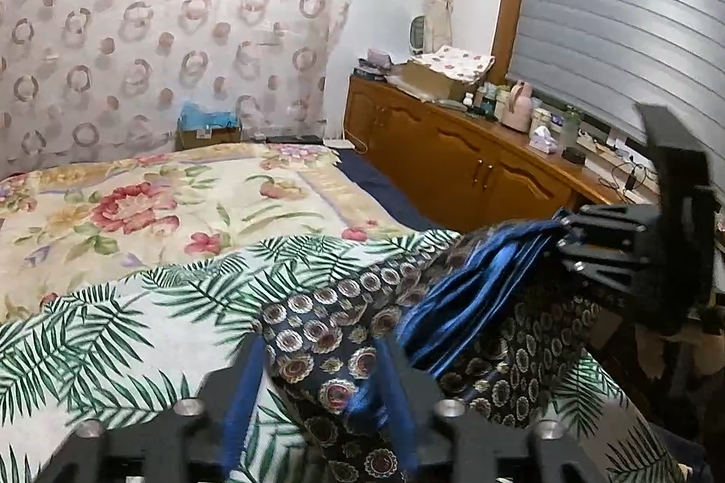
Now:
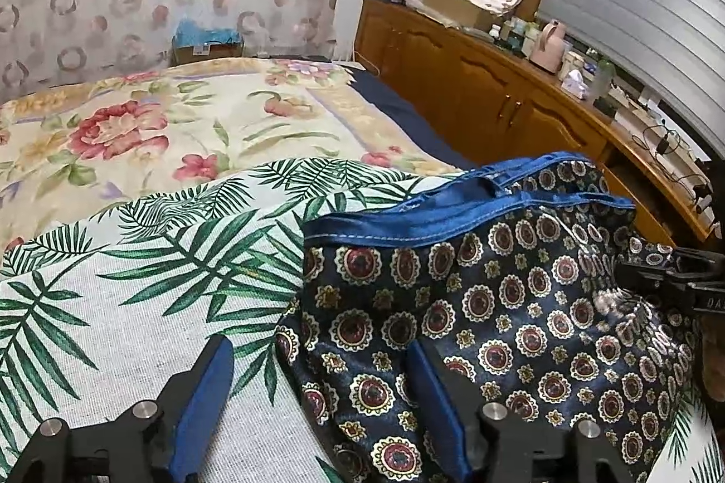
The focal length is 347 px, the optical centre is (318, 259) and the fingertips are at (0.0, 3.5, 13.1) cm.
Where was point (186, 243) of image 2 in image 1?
[204, 287]
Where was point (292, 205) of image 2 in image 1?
[278, 268]
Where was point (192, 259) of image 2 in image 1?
[207, 296]
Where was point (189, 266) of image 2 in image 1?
[205, 299]
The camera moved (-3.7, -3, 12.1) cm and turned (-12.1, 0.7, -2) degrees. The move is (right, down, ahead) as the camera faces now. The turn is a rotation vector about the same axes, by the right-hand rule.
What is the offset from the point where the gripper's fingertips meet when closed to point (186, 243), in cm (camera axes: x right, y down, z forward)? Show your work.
Match in image 1: (204, 287)
Lens distortion: too large to triangulate
Depth ≈ 15.1 cm
Right of the camera ≈ -6.0 cm
Down from the camera ≈ -0.7 cm
Offset = (right, down, depth) − fingertips = (-6.0, -0.7, 15.1) − (0.0, 3.5, 13.1) = (-6.0, -4.2, 2.0) cm
Between the fingers? no
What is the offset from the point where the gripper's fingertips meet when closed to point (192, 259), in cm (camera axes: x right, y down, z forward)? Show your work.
Match in image 1: (207, 296)
Lens distortion: too large to triangulate
Depth ≈ 14.6 cm
Right of the camera ≈ -5.6 cm
Down from the camera ≈ 0.0 cm
Offset = (right, down, depth) − fingertips = (-5.6, 0.0, 14.6) − (0.0, 3.5, 13.1) = (-5.6, -3.5, 1.5) cm
Between the fingers? no
